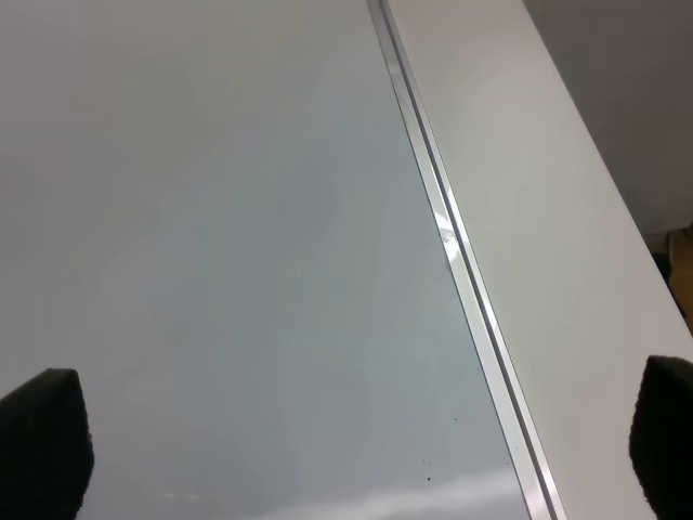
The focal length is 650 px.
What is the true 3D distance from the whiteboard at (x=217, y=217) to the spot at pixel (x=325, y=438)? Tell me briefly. The distance is about 17.4 cm.
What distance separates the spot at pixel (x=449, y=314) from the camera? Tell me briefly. Roughly 40.9 cm from the viewpoint.
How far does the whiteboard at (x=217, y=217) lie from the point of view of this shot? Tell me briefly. It's about 45.0 cm away.
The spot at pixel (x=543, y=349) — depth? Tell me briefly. It's 39.7 cm away.
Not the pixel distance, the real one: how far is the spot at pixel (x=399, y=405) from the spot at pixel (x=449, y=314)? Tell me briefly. roughly 7.0 cm
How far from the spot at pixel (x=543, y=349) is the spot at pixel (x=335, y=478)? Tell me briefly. roughly 14.8 cm
